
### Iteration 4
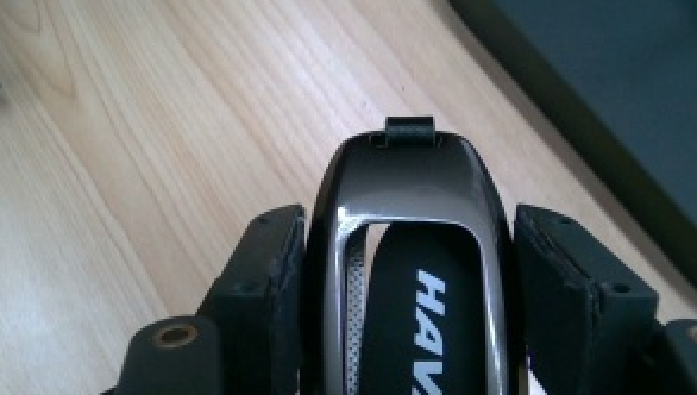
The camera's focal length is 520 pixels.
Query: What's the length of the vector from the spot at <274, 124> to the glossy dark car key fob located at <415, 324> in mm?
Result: 161 millimeters.

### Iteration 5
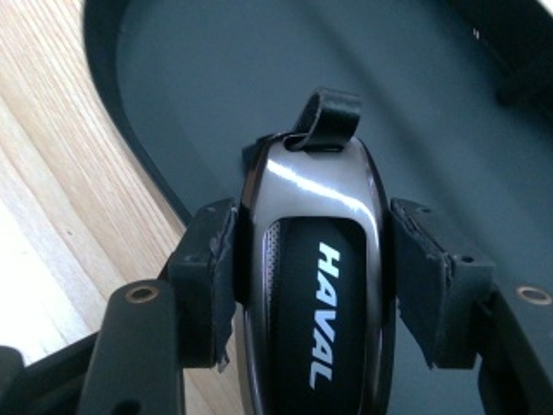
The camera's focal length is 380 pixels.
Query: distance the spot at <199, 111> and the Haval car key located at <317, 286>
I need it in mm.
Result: 104 millimeters.
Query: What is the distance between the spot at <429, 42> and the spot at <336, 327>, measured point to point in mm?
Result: 143 millimeters.
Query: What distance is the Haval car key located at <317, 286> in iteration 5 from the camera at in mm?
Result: 83 millimeters.
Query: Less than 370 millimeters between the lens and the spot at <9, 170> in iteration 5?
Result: Yes.
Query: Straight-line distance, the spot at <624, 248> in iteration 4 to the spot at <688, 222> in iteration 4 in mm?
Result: 30 millimeters.
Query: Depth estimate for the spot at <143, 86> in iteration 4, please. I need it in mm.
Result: 238 millimeters.
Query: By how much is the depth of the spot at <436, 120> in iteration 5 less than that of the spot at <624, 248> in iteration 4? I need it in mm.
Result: 45 millimeters.
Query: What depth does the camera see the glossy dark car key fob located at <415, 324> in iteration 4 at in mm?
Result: 82 millimeters.
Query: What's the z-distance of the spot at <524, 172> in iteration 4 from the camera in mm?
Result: 216 millimeters.
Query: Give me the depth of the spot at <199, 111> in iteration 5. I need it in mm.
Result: 159 millimeters.
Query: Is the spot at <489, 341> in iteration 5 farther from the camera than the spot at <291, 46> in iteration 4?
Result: No.
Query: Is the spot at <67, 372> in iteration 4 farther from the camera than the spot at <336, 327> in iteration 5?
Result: Yes.
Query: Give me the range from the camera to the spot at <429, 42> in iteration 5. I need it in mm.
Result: 167 millimeters.
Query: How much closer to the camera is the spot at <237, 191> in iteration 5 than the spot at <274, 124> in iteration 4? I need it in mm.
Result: 76 millimeters.
